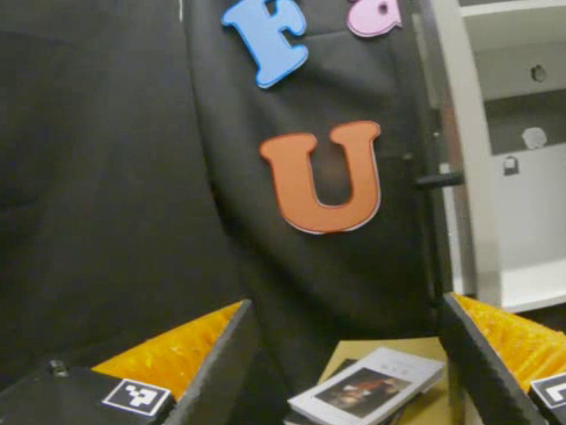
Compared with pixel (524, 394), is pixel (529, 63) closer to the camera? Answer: no
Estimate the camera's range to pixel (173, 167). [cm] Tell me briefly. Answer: The camera's distance to pixel (173, 167) comes out to 84.4 centimetres.
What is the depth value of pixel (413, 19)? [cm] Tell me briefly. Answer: Pixel (413, 19) is at a depth of 35.2 centimetres.
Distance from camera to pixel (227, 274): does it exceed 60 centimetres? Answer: yes
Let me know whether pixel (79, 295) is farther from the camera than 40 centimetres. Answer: yes
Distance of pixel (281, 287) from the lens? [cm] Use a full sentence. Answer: The estimated depth of pixel (281, 287) from the camera is 103.7 centimetres.
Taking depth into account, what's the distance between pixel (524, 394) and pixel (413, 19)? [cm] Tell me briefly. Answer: The 3D distance between pixel (524, 394) and pixel (413, 19) comes to 42.6 centimetres.
